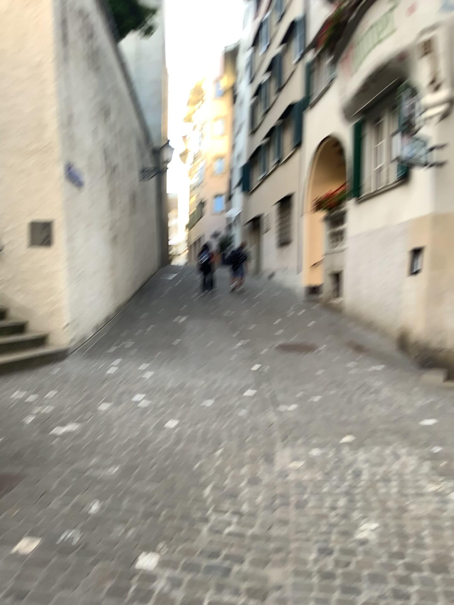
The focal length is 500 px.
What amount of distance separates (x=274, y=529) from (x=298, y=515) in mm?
222

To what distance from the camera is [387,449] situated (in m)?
3.75

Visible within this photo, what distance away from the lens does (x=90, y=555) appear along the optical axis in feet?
7.54

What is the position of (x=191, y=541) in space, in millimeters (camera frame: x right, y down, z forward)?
(-170, 1211, 2477)

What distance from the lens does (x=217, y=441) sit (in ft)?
12.5

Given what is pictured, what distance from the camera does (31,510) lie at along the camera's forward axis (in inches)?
105

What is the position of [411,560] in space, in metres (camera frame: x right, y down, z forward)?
(0.87, 1.24, 2.35)

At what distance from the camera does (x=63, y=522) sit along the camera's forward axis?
2.57m

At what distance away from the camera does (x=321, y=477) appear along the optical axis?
3.32 m

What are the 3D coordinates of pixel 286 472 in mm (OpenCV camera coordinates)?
(404, 1188, 3373)

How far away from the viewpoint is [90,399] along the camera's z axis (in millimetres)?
4902

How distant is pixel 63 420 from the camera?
4.21 m

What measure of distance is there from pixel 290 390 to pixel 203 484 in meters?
1.97

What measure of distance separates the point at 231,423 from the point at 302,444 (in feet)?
2.13

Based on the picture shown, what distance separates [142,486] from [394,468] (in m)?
1.71

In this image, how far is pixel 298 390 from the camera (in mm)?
4926
